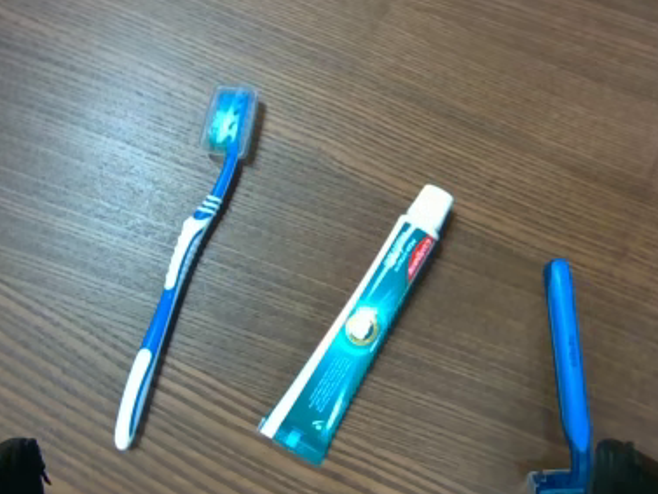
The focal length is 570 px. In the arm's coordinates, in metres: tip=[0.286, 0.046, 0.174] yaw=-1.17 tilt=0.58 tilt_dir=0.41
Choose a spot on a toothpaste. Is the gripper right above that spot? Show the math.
Toothpaste: pixel (301, 423)
Where the gripper would land: (316, 385)
Error right in the image: about -0.008 m
Error up in the image: about -0.018 m
Image right, in the arm's axes = (cos(yaw), sin(yaw)) = (cos(-1.17), sin(-1.17)) = (0.390, -0.921)
Image up, in the arm's axes = (-sin(yaw), cos(yaw)) = (0.921, 0.390)
Move = error right * image right + error up * image up = -0.008 * (0.390, -0.921) + (-0.018) * (0.921, 0.390) = (-0.020, 0.000) m
Goal = tip + move = (0.286, 0.046) + (-0.020, 0.000) = (0.266, 0.046) m
Distance to move = sqrt((-0.020)^2 + 0.000^2) = 0.02000 m
Lined up (within 0.02 m)? 0.02000 >= 0.02, so no
